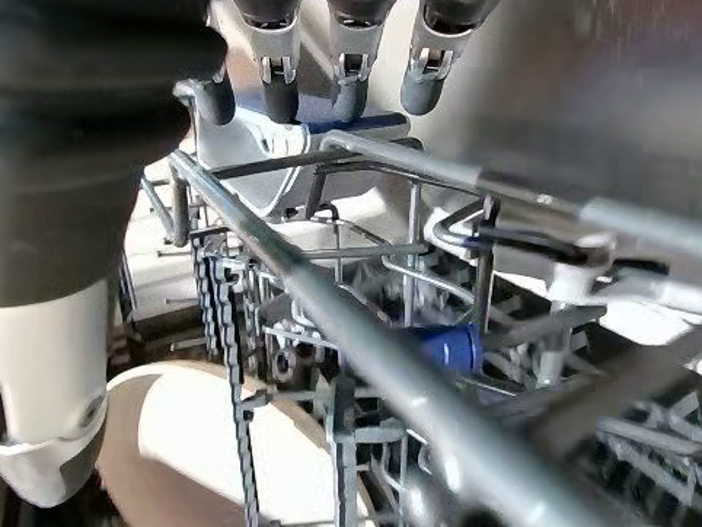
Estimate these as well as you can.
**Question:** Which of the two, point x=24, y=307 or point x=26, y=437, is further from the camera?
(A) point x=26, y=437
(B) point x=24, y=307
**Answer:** A

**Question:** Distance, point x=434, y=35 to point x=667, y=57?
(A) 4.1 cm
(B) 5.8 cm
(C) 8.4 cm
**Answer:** B

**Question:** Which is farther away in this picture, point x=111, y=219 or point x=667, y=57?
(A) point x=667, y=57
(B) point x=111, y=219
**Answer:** A

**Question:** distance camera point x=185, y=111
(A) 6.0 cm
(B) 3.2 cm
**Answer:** A

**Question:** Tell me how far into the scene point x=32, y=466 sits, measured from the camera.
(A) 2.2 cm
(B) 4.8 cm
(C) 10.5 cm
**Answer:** C

